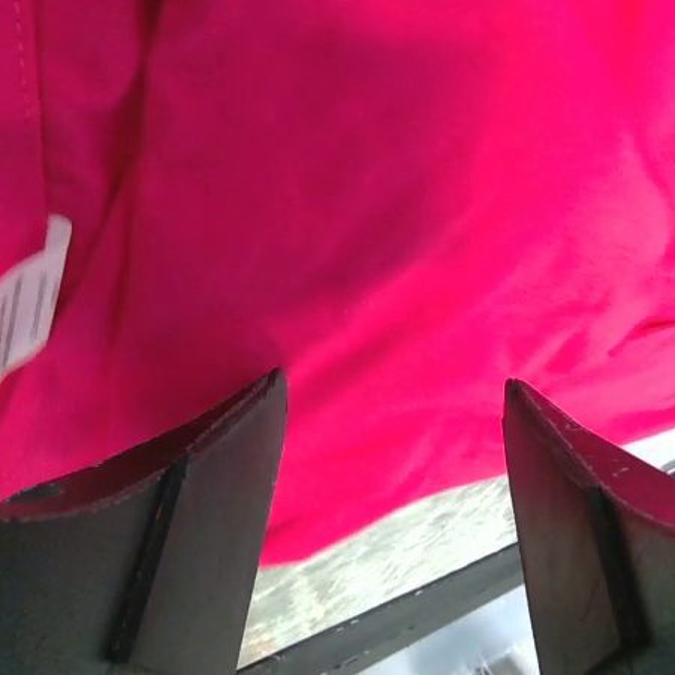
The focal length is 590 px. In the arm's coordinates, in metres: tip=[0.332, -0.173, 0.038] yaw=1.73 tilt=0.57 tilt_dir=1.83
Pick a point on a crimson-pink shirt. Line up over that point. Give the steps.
Crimson-pink shirt: at (464, 181)
Spot straight below the gripper: (358, 340)
Error right in the image ≈ 0.032 m
Error up in the image ≈ 0.040 m
Image right, in the arm's axes = (cos(yaw), sin(yaw)) = (cos(1.73), sin(1.73)) = (-0.159, 0.987)
Image up, in the arm's axes = (-sin(yaw), cos(yaw)) = (-0.987, -0.159)
Move = error right × image right + error up × image up = 0.032 × (-0.159, 0.987) + 0.040 × (-0.987, -0.159) = (-0.045, 0.025) m
Goal = tip + move = (0.332, -0.173) + (-0.045, 0.025) = (0.287, -0.148) m
Length of the move = √((-0.045)² + 0.025²) = 0.051 m
Already lined up (within 0.02 m)? 0.051 ≥ 0.02, so no
